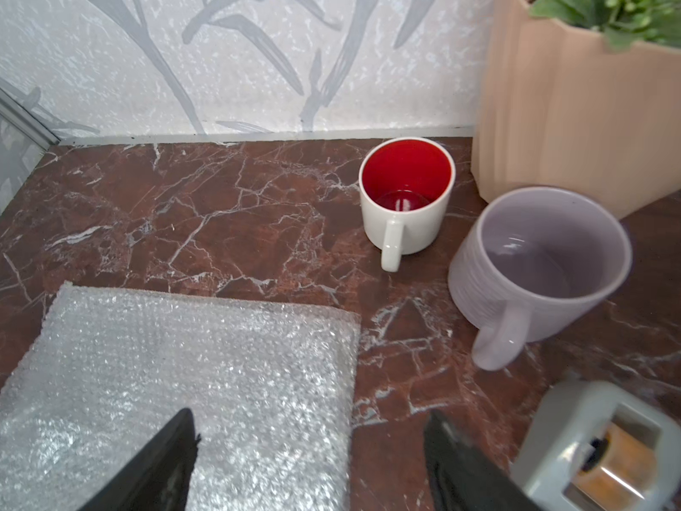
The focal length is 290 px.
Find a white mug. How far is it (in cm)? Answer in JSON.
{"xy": [405, 199], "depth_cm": 33.3}
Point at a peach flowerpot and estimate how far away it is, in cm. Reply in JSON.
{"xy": [571, 123], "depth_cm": 18.5}
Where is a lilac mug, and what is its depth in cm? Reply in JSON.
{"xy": [540, 270], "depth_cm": 27.8}
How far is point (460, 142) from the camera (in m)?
0.36
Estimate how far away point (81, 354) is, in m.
0.36
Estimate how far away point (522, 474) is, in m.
0.21
